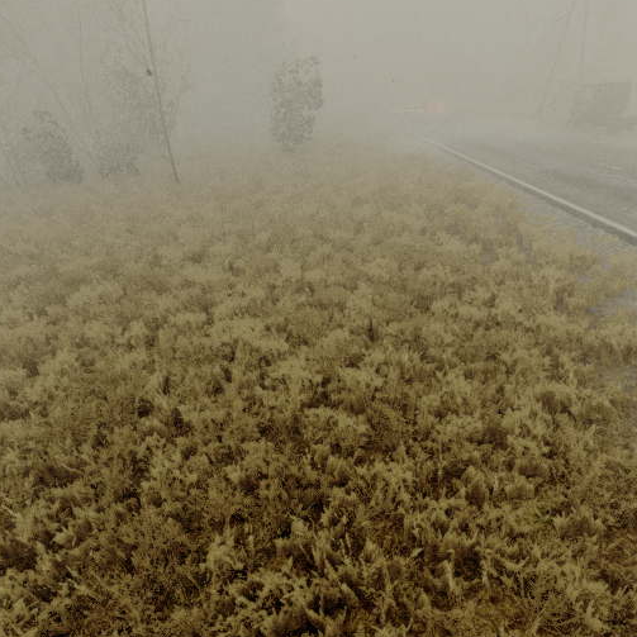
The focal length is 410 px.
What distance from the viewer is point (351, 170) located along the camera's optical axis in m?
17.7

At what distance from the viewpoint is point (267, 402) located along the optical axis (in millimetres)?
4993

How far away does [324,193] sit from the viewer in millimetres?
14821

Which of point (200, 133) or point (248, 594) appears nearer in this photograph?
point (248, 594)

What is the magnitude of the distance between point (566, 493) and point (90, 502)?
4.85 metres

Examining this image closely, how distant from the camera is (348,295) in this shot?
7.64 m

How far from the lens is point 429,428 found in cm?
460

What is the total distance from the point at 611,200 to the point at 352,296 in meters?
9.06

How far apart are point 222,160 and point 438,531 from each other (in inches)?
964

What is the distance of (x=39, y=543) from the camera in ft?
11.9

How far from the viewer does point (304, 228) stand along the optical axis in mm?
10905

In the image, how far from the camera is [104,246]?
1132cm

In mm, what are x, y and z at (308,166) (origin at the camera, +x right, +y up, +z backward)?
(-439, 7109, -19696)

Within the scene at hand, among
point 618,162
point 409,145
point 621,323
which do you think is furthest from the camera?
point 409,145

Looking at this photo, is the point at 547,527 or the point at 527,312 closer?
the point at 547,527

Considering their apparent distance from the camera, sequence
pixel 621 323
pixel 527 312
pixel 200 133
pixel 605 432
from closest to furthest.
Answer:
1. pixel 605 432
2. pixel 621 323
3. pixel 527 312
4. pixel 200 133

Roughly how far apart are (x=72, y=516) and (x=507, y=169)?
1792 cm

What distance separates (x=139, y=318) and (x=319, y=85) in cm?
2026

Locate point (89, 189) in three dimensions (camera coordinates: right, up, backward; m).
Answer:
(-9.74, 5.45, -18.09)

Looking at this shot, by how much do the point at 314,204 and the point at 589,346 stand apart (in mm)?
9245

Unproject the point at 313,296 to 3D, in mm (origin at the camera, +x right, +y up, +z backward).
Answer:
(-85, 393, -7824)

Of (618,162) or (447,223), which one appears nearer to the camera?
(447,223)

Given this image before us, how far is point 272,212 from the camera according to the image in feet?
44.2
